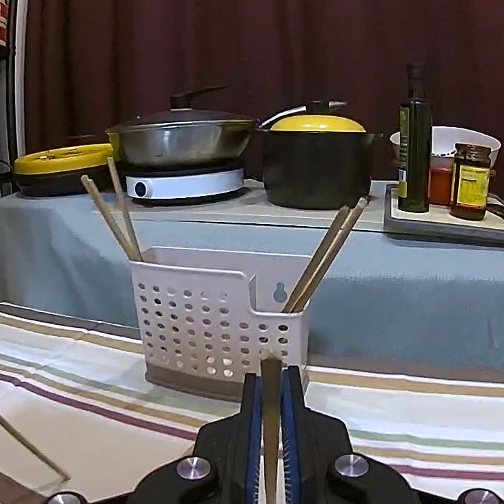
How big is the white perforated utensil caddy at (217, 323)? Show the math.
True size ~ 15.9 cm
Edges: (214, 397), (221, 251)
Apparent size = sqrt((221 - 214)**2 + (397 - 251)**2) = 146 px
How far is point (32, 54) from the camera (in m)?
1.063
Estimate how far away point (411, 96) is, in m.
0.647
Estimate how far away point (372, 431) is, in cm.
37.9
